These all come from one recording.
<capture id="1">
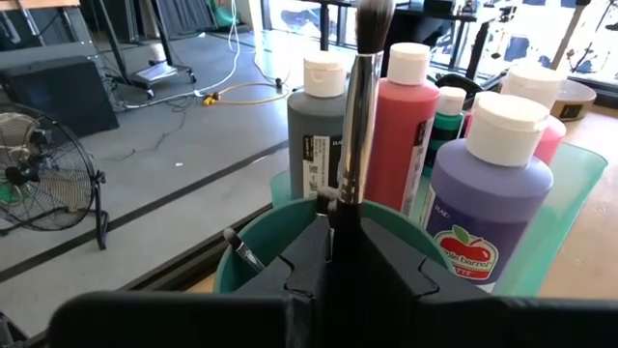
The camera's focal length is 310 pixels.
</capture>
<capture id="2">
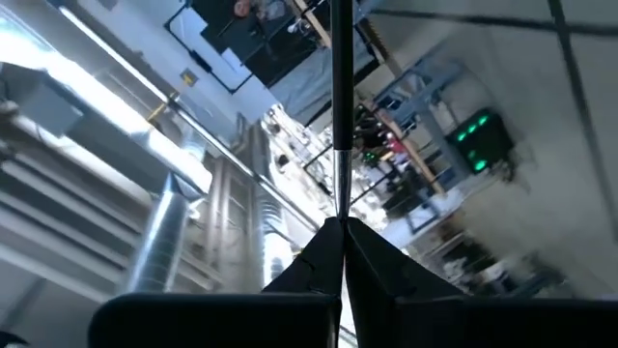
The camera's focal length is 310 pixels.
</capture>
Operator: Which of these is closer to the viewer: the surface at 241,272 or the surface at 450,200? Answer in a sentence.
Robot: The surface at 241,272 is in front.
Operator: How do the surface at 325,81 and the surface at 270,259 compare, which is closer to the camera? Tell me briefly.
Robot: The surface at 270,259, by the look of it.
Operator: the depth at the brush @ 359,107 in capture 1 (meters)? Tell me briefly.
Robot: About 0.08 m.
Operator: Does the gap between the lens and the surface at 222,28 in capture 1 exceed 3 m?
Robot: Yep.
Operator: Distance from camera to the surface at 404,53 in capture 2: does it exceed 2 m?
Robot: Yep.
